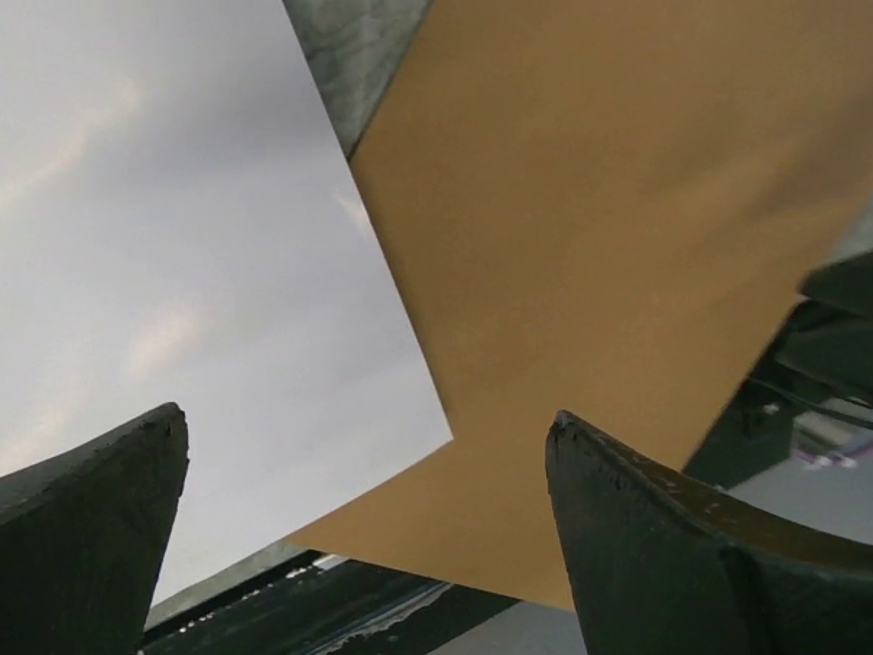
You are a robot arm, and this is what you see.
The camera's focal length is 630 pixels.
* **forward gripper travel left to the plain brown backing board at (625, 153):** 0.201 meters
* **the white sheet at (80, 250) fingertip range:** 0.168 meters
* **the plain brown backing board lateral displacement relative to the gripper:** right by 0.125 meters
